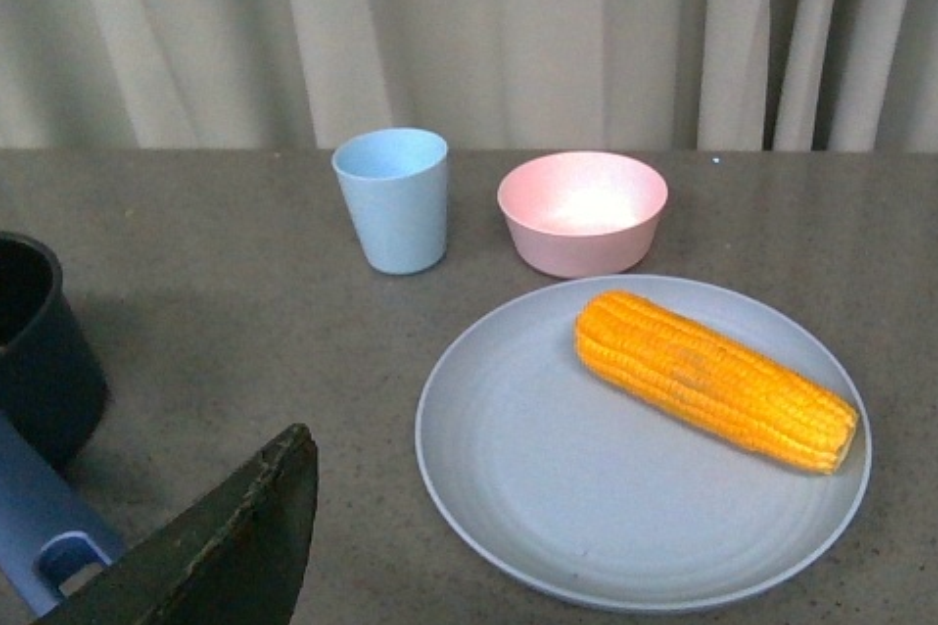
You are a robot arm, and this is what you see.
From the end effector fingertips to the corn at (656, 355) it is 31 centimeters.
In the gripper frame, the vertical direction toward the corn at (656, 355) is down.
